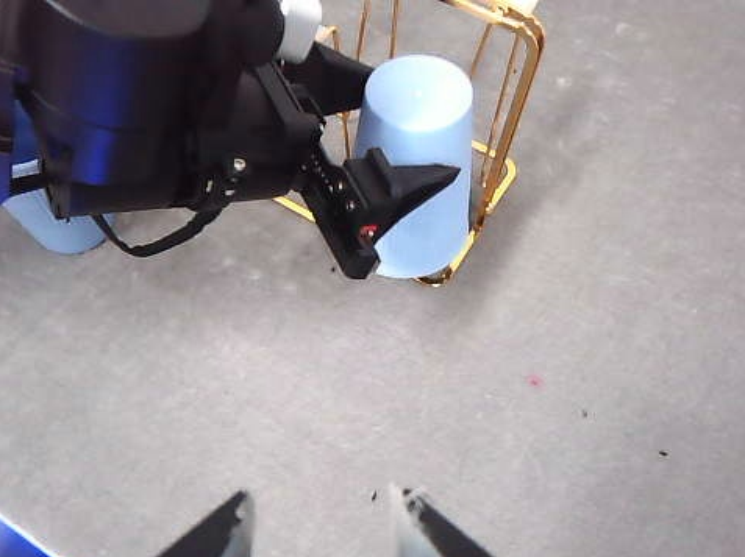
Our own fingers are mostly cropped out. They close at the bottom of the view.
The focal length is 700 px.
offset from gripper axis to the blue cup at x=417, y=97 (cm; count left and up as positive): (-4.2, 7.3)
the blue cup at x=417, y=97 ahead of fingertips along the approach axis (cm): 28.4
